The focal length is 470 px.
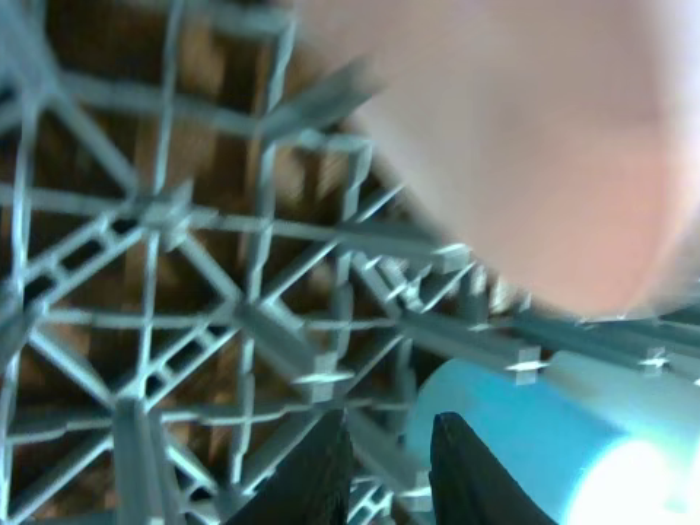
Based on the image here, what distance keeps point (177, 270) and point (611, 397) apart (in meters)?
0.19

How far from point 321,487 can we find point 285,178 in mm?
139

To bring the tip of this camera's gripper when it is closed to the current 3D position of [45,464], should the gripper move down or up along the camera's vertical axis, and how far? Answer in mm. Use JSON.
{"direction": "down", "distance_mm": 35}

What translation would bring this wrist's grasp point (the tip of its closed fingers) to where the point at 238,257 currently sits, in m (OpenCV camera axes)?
(-0.050, -0.037, 0.090)

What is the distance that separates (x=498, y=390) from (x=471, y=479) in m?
0.13

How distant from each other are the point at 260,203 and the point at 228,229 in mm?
16

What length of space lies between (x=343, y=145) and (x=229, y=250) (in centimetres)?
6.2

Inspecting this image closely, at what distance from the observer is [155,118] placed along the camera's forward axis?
0.539 feet

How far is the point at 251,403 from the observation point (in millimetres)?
198

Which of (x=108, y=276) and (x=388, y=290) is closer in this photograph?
(x=108, y=276)

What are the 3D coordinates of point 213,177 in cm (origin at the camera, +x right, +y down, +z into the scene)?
(-4.9, -3.1, 17.6)

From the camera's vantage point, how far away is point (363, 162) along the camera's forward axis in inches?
7.91

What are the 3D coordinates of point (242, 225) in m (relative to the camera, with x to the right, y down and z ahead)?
(-0.040, -0.014, 0.183)

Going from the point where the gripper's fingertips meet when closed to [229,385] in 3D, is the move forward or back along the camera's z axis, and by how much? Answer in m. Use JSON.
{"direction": "forward", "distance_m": 0.099}

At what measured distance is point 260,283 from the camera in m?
0.19

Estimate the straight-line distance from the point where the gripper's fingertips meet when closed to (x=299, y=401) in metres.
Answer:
0.12

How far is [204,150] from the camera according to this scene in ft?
0.57

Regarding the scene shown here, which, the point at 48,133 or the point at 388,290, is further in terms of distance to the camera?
the point at 388,290

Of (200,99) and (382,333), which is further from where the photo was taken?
(382,333)

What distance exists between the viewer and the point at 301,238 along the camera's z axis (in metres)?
0.20

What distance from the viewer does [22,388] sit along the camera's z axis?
0.16 m

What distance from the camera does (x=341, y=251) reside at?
19.8cm

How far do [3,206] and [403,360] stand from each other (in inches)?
6.22

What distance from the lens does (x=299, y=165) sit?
19.0 cm

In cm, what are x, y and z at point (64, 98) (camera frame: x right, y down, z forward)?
(-8.7, -5.0, 15.2)
